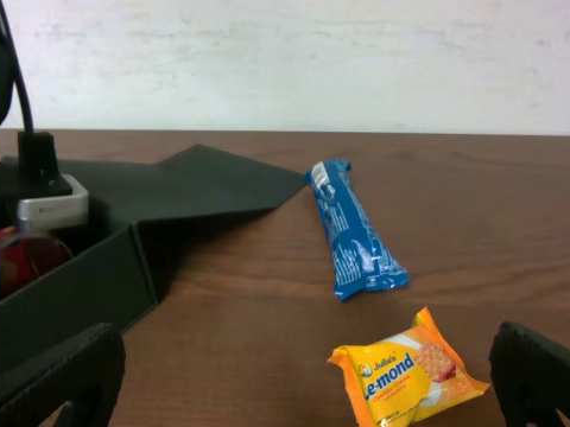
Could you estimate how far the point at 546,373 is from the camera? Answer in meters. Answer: ~0.071 meters
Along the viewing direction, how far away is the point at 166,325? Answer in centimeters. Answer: ~29.5 centimeters
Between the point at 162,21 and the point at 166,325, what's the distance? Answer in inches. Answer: ~17.7 inches
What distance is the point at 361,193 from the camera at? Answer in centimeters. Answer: ~44.2 centimeters
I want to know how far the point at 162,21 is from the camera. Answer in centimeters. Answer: ~55.4 centimeters
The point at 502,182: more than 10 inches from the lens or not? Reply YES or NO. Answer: YES
